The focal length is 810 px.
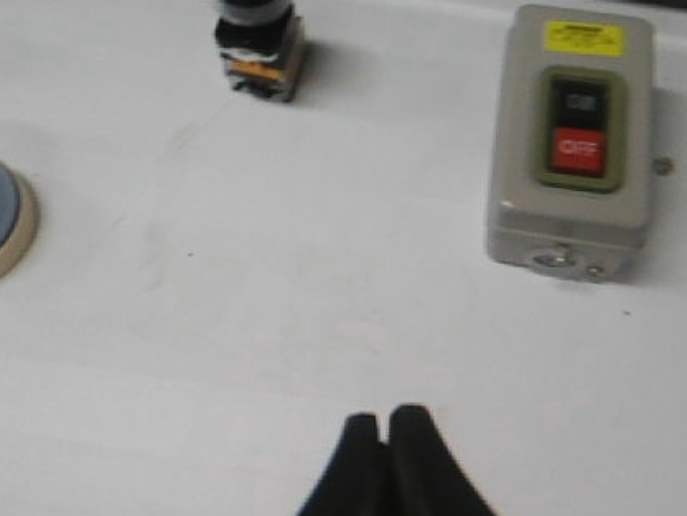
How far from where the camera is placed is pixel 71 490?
1.014 feet

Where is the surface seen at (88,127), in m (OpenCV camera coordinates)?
(-0.116, -0.059, 0.376)

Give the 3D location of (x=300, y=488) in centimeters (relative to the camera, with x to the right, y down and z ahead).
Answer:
(-1.6, 8.7, 30.7)

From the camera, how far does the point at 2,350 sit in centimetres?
33.3

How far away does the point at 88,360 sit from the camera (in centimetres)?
33.0

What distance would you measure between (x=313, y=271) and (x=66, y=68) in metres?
0.159

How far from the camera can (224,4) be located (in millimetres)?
324

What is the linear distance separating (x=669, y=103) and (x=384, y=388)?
0.630ft

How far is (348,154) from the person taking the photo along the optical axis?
36.7 centimetres

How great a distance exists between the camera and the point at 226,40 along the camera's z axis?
1.122ft

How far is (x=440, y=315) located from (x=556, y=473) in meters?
0.076

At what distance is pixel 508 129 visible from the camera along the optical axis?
312 millimetres

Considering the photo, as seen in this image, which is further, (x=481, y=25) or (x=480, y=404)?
(x=481, y=25)

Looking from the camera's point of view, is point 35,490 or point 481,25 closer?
point 35,490

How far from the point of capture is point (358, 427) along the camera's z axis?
10.7cm

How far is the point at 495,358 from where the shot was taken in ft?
1.068

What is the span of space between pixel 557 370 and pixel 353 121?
145 millimetres

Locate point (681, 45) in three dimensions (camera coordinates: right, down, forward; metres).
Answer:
(0.164, -0.103, 0.389)

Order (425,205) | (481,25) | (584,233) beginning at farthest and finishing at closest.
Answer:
(481,25) → (425,205) → (584,233)

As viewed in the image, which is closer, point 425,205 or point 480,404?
point 480,404

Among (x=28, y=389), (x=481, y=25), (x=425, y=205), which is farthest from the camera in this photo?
(x=481, y=25)

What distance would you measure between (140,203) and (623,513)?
0.233 m

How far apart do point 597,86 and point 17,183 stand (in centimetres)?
24.2
